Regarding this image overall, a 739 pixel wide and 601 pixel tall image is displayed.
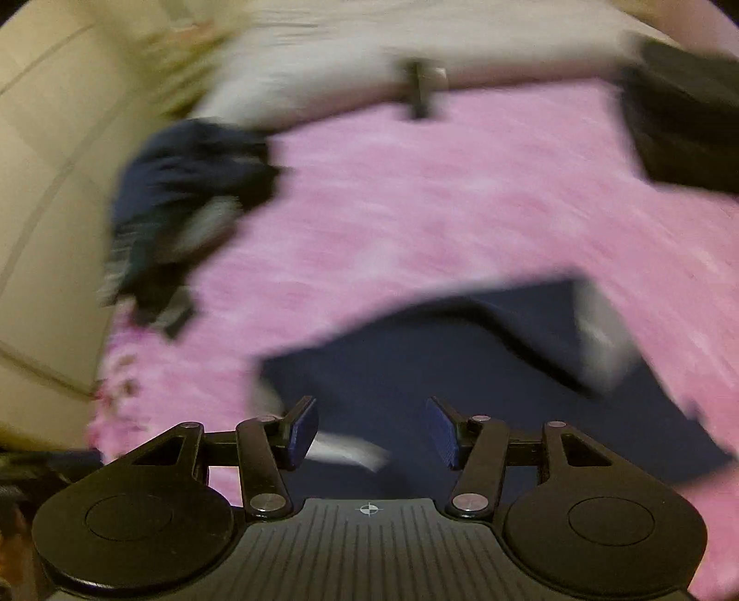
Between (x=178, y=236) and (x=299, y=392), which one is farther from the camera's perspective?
(x=178, y=236)

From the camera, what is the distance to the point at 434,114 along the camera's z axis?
2.119ft

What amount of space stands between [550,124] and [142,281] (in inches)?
32.52

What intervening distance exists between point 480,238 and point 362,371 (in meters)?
0.246

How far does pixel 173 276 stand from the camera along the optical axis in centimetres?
58.0

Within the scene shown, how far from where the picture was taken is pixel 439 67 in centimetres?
58.8

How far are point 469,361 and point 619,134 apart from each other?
0.570m

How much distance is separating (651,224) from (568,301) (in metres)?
0.222

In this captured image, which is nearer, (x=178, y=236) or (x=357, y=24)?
(x=178, y=236)

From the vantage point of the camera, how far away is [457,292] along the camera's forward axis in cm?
42.8

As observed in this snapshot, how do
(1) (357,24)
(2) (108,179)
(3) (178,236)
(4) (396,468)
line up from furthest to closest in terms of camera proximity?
(2) (108,179) → (1) (357,24) → (3) (178,236) → (4) (396,468)

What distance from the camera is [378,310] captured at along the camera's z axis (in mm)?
453

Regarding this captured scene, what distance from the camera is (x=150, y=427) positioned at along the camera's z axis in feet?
1.540

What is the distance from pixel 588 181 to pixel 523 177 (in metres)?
0.116

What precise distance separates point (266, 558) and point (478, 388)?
0.344 meters

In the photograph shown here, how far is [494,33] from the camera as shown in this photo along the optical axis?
608 millimetres

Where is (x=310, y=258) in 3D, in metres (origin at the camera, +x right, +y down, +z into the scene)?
(-0.098, -0.097, 0.540)

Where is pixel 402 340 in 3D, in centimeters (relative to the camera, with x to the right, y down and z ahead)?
(3.7, 2.6, 41.6)

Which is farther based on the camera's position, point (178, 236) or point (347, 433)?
point (178, 236)

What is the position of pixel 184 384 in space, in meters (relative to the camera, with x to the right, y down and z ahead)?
(-0.302, 0.106, 0.492)

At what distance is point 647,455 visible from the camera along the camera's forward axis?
25.1cm

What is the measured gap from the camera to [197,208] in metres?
0.550

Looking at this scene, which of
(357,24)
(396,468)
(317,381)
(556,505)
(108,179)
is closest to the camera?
(556,505)
